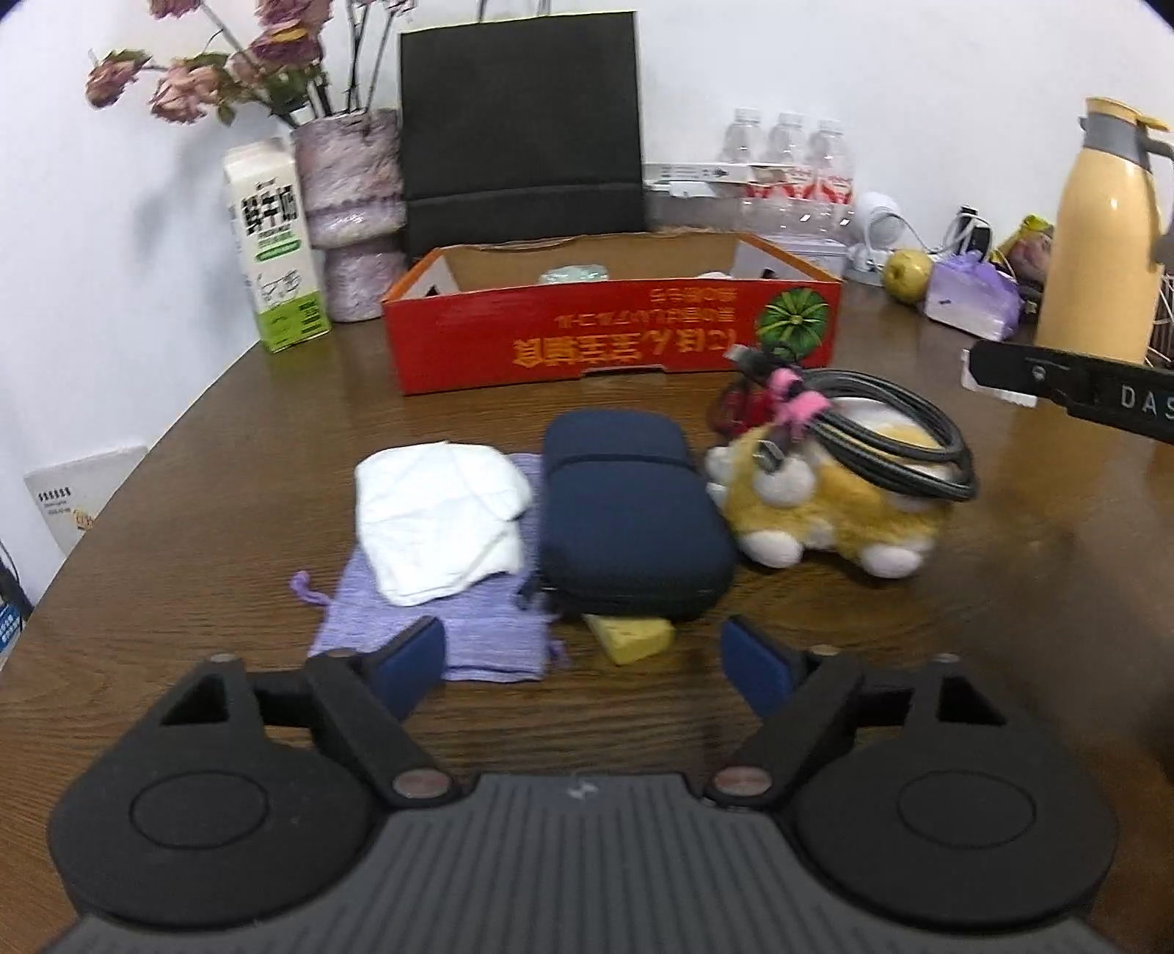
Q1. Horizontally in the photo, is the path from the red cardboard box at x=470, y=316 to the milk carton at x=266, y=213 to the right or to the left?
A1. left

Q2. With fingers that open to 2 in, is the dark blue pouch narrow enough for the gripper to close around it?
A2. no

Q3. Which horizontal direction does the milk carton at x=266, y=213 take toward the dark blue pouch in this image, right or left?
A3. right

Q4. If the gripper picked up the white cloth at x=438, y=511, would it bring it closer to the camera or farther from the camera to place it at the red cardboard box at x=470, y=316?
A4. farther

Q5. In image coordinates, must the red cardboard box at x=470, y=316 move up or down to reach the white cloth at x=438, y=511?
A5. down

